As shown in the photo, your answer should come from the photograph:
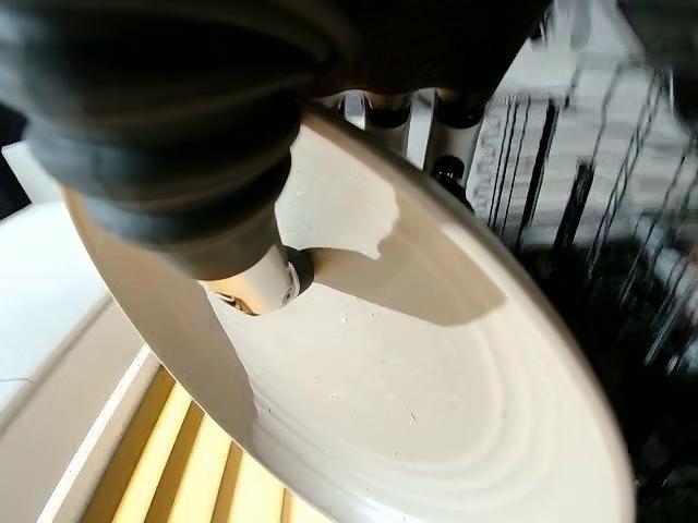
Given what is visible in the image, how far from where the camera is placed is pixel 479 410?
0.112 m

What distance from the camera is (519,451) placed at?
0.104 metres

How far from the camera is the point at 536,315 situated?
0.066m

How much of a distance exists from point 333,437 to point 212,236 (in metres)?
0.154

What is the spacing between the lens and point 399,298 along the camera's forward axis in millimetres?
105

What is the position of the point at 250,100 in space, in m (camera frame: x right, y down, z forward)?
(-0.012, -0.026, 0.050)

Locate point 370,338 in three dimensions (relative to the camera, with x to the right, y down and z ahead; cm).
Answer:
(1.4, 2.2, 13.1)

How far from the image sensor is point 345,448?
0.591ft

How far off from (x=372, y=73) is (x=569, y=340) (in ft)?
0.207

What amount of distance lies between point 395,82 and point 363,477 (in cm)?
17.6

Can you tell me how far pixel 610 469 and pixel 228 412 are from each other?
0.553 feet

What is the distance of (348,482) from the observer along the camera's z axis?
0.181m

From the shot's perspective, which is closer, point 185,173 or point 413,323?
point 185,173

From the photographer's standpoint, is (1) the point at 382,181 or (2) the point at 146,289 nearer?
(1) the point at 382,181

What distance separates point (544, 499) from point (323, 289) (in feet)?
0.296

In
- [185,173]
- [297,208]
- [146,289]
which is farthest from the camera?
[146,289]

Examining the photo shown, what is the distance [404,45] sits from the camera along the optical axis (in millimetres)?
59

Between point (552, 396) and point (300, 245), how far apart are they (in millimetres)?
82

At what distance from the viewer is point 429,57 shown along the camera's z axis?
63mm

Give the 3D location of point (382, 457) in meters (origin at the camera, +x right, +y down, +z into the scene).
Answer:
(0.024, 0.084, 0.165)

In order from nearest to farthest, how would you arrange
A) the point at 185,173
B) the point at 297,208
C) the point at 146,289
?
the point at 185,173 → the point at 297,208 → the point at 146,289

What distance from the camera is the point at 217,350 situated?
18.0cm

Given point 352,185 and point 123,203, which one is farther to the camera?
point 352,185
